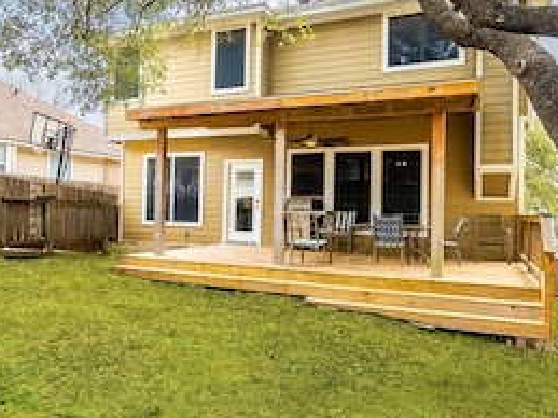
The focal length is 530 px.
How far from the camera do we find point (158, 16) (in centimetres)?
821

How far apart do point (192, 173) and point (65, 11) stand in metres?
5.20

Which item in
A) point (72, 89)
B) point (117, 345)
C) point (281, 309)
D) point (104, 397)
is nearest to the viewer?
point (104, 397)

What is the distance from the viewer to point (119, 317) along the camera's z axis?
5.80m

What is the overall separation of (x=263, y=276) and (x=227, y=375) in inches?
134

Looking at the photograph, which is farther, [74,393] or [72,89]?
[72,89]

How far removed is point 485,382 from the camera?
15.5ft

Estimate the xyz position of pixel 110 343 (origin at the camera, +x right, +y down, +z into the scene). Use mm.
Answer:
(-1607, 1260, 4914)

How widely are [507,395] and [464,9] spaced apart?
10.4ft

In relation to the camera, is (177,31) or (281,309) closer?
(281,309)

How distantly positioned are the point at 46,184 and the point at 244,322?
27.1ft

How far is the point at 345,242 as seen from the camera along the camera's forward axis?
34.0 ft

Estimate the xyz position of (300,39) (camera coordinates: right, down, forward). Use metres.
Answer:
(0.39, -3.57, 11.09)

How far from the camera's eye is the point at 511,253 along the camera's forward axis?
9422 mm

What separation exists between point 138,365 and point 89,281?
3.74 metres

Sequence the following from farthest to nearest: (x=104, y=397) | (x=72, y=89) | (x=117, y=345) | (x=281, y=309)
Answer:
1. (x=72, y=89)
2. (x=281, y=309)
3. (x=117, y=345)
4. (x=104, y=397)

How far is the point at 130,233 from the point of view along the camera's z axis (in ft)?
42.8

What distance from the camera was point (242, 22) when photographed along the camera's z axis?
1139 centimetres

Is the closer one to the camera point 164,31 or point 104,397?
point 104,397

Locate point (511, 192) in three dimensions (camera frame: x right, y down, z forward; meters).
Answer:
(3.95, -0.30, 9.39)

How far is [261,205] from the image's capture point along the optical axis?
37.4 feet

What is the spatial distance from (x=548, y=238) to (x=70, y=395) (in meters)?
4.85

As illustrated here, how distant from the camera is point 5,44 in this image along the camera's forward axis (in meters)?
7.72
